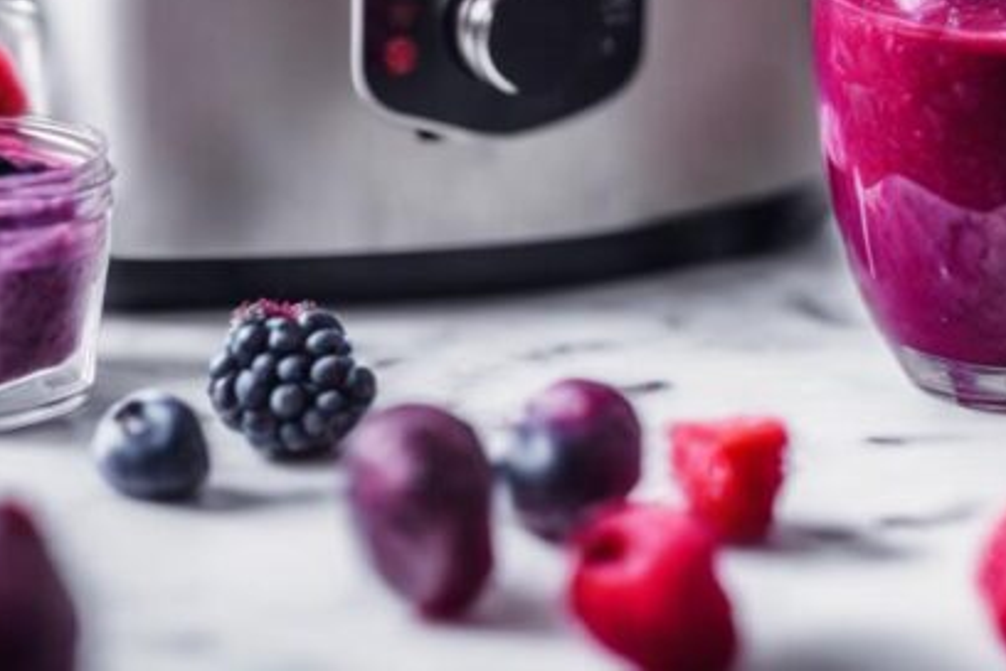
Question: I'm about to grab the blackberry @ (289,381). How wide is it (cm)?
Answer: 2.4 cm.

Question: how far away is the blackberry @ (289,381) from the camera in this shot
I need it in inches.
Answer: 25.6 in.

